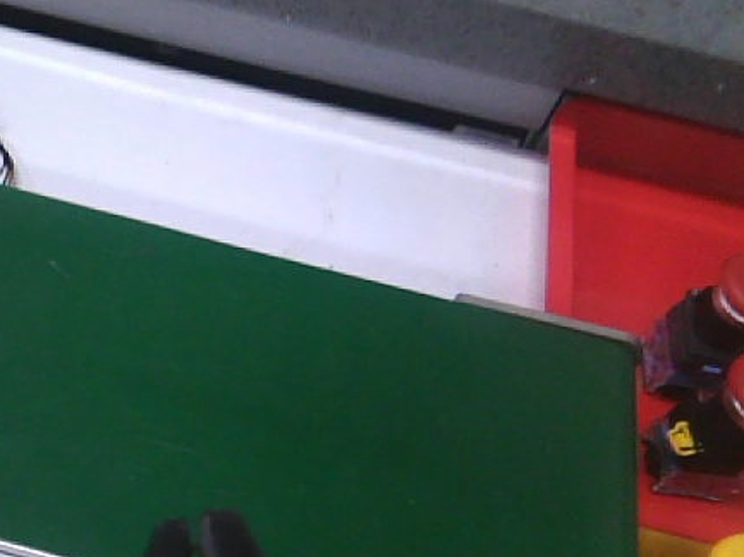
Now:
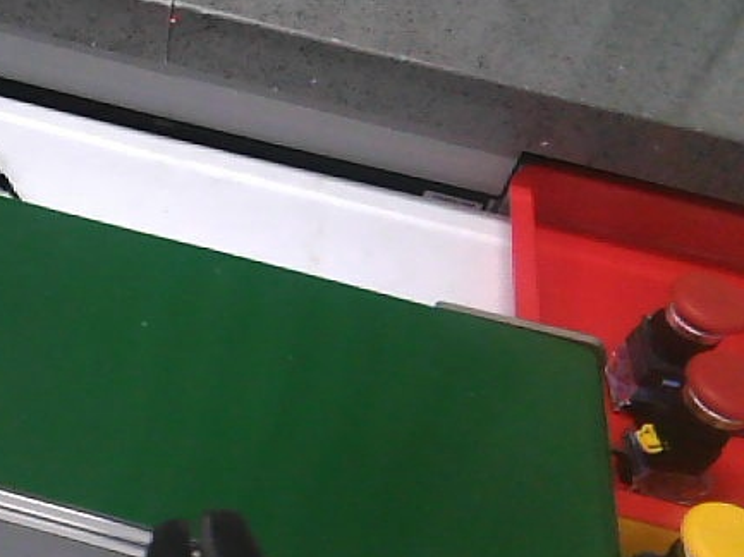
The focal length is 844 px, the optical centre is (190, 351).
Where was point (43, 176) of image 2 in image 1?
[34, 123]
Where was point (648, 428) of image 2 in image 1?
[682, 427]
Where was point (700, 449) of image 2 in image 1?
[736, 453]
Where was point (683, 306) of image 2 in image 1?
[731, 290]
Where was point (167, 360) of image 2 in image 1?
[158, 377]
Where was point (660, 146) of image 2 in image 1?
[724, 87]
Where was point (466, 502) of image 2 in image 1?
[476, 538]
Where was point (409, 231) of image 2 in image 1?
[436, 176]
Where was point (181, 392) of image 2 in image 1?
[173, 416]
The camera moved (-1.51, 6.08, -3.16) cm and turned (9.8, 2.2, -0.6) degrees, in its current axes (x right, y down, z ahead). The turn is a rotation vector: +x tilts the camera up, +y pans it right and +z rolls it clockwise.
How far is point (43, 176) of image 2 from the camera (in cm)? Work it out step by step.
Match in image 1: (34, 123)
Lens distortion: small
With the camera's turn undone = (34, 123) rotated by (-9.8, -2.2, 0.6) degrees = (7, 270)
Parallax in y = 270 - 176 = 94 px
Pixels from centre = 270 - 351 = -81 px
Depth = (focal length × move down - pixels from centre × move ahead) / parallax = (844 × 6.08 - (-81) × (-3.16)) / 94 = (5131.52 - 255.96) / 94 = 4875.56 / 94 = 51.9 cm
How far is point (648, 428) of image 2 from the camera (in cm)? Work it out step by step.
Match in image 1: (682, 427)
Lens distortion: small
With the camera's turn undone = (682, 427) rotated by (-9.8, -2.2, 0.6) degrees = (652, 578)
Parallax in y = 578 - 428 = 150 px
Pixels from centre = 578 - 351 = 227 px
Depth = (focal length × move down - pixels from centre × move ahead) / parallax = (844 × 6.08 - 227 × (-3.16)) / 150 = (5131.52 - (-717.32)) / 150 = 5848.84 / 150 = 39.0 cm
